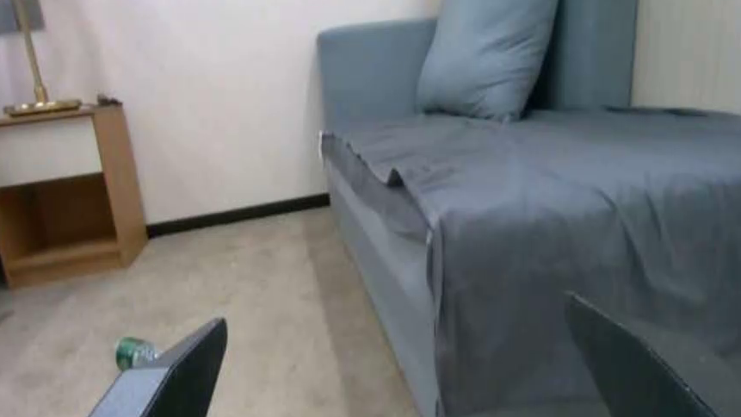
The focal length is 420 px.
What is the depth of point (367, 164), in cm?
82.5
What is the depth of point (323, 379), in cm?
85.9
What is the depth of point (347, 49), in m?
1.717
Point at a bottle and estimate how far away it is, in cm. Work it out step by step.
Position in the image: (133, 351)
Edge pixels: (115, 356), (154, 346)
Span in pixels = sqrt((154 - 115)**2 + (356 - 346)**2) = 40 px
Real span ~ 8.3 cm
Distance = focal length * real span / span in pixels = 420 * 8.3 / 40 = 87.2 cm
